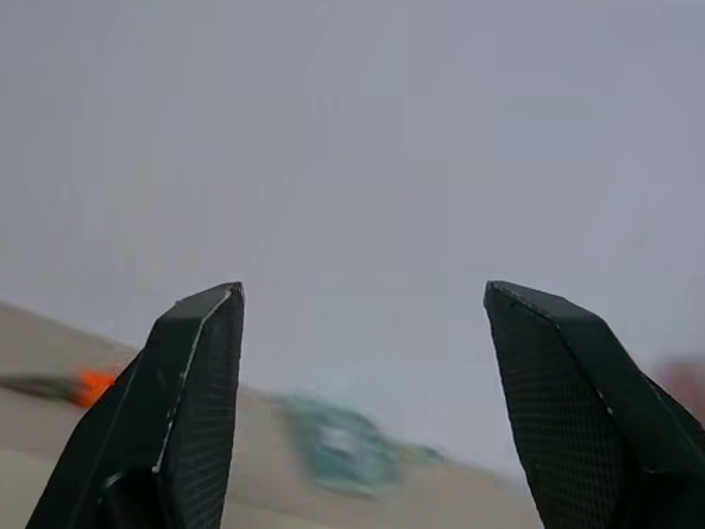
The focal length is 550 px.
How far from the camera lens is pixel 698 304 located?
0.887m

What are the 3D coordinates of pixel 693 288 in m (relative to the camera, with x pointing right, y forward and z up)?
(0.521, 0.874, -0.036)

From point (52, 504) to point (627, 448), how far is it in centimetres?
6.2

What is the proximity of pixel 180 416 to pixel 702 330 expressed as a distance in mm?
1024

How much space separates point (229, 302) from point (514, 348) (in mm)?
48

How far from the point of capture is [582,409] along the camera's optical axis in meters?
0.070

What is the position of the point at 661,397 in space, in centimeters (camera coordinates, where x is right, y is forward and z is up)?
(3.6, 6.7, -1.6)

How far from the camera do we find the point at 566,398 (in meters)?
0.074

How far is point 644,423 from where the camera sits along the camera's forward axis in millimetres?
64

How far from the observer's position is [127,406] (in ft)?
0.208

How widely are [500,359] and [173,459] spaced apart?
6.3cm

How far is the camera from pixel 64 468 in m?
0.059

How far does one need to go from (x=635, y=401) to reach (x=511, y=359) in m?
0.031

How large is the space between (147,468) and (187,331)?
21mm

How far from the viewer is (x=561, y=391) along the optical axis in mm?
75

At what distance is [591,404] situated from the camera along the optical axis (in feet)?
0.224

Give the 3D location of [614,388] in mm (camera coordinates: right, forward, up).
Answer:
(31, 68, -15)

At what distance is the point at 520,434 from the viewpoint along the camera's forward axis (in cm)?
9.1
